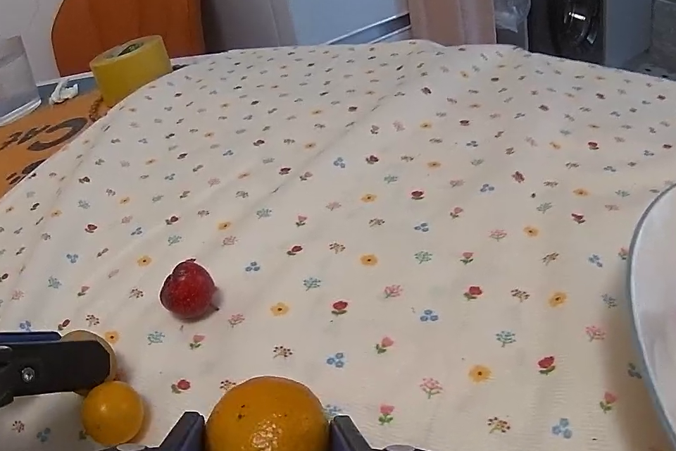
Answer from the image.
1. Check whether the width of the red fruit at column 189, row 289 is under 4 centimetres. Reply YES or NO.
YES
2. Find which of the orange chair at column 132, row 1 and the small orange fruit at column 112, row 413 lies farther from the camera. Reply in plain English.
Of the orange chair at column 132, row 1 and the small orange fruit at column 112, row 413, the camera is farther from the orange chair.
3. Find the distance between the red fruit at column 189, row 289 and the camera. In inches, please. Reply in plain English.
Looking through the camera, the red fruit at column 189, row 289 is about 8.8 inches away.
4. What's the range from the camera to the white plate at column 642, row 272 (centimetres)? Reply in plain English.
The white plate at column 642, row 272 lies at roughly 14.6 centimetres from the camera.
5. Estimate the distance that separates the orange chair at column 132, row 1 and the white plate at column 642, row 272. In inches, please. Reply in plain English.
A straight line from the orange chair at column 132, row 1 to the white plate at column 642, row 272 would be 46.0 inches long.
